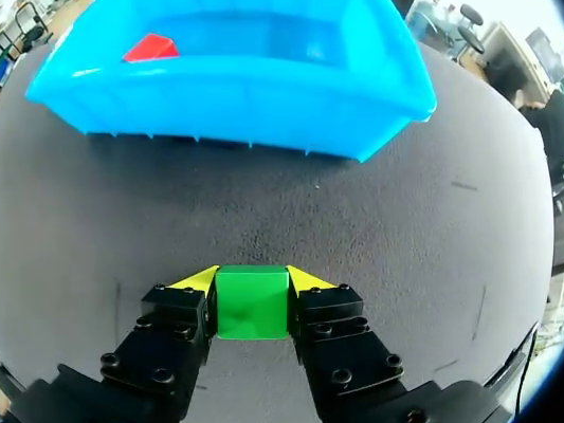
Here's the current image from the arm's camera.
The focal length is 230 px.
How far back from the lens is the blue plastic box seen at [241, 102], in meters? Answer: approx. 0.087 meters
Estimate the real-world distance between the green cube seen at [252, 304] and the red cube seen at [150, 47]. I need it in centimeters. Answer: approx. 17.3 centimeters
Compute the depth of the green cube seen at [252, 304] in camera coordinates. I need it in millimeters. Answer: approx. 90 millimeters
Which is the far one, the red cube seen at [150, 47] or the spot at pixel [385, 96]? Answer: the red cube seen at [150, 47]
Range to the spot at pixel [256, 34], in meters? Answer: approx. 0.148 meters
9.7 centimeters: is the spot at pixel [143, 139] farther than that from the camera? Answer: yep
